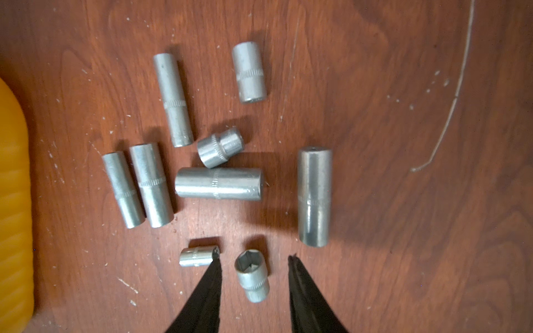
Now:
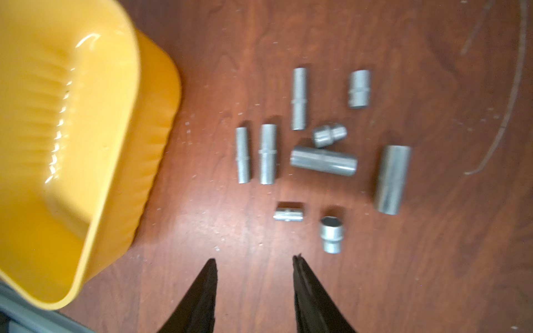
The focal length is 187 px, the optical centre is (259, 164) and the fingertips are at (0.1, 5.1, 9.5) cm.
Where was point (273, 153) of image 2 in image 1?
[158, 183]
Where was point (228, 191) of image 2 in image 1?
[125, 234]
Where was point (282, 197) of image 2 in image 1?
[191, 233]
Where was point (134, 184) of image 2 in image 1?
out of view
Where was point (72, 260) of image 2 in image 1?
out of view
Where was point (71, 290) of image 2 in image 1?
out of view
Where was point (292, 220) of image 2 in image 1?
[202, 264]
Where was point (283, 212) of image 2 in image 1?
[191, 255]
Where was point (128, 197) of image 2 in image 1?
out of view
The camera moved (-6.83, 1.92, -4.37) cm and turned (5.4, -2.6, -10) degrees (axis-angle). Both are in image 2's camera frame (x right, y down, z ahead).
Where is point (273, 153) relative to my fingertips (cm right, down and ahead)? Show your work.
Same point in image 1: (158, 183)
Lens distortion: small
Without the rotation = (158, 183) rotated by (-5.4, 2.6, 10) degrees = (165, 183)
Parallax in x = 165 - 273 = -108 px
Pixels from centre = 165 - 259 = -94 px
Depth = (focal length · move right - pixels from centre · move ahead) / parallax = (187 · (-6.83) - (-94) · (-4.37)) / (-108) = (-1277.21 - 410.78) / (-108) = -1687.99 / (-108) = 15.6 cm
Right of the camera = (x - centre x) · depth / focal length = (273 - 259) · 15.6 / 187 = 1.2 cm
Down from the camera = (y - centre y) · depth / focal length = (153 - 164) · 15.6 / 187 = -0.9 cm
Offset = (right, down, depth) - fingertips = (1.2, -0.9, 15.6) - (0.1, 5.1, 9.5) = (1.1, -6.0, 6.1) cm
Would closing now pinch that exact spot? no
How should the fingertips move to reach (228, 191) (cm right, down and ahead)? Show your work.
Same point in image 1: (125, 234)
Lens distortion: small
Without the rotation = (125, 234) rotated by (-5.4, 2.6, 10) degrees = (122, 228)
Parallax in x = 122 - 228 = -106 px
Pixels from centre = 122 - 259 = -137 px
Depth = (focal length · move right - pixels from centre · move ahead) / parallax = (187 · (-6.83) - (-137) · (-4.37)) / (-106) = (-1277.21 - 598.69) / (-106) = -1875.9 / (-106) = 17.7 cm
Right of the camera ≈ -2.9 cm
Down from the camera ≈ 2.4 cm
Offset = (right, down, depth) - fingertips = (-2.9, 2.4, 17.7) - (0.1, 5.1, 9.5) = (-3.0, -2.7, 8.2) cm
Would closing now pinch that exact spot? no
